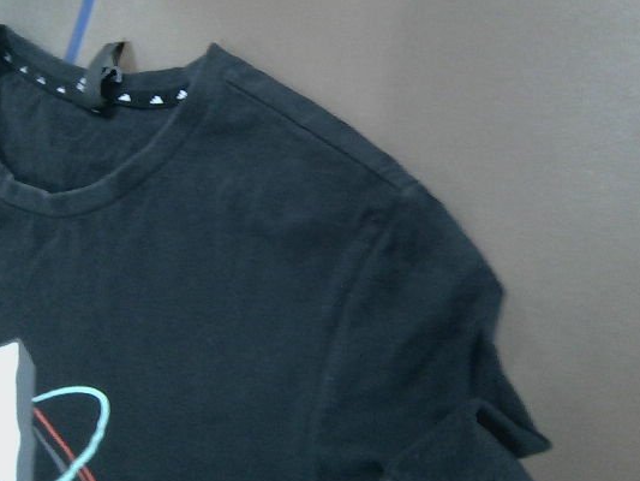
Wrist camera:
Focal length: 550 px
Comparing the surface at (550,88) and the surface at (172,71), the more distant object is the surface at (172,71).
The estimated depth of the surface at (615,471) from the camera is 22 cm.
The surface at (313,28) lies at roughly 32 cm from the camera.
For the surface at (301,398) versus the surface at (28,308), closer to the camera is the surface at (301,398).
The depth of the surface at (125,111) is 34 cm.
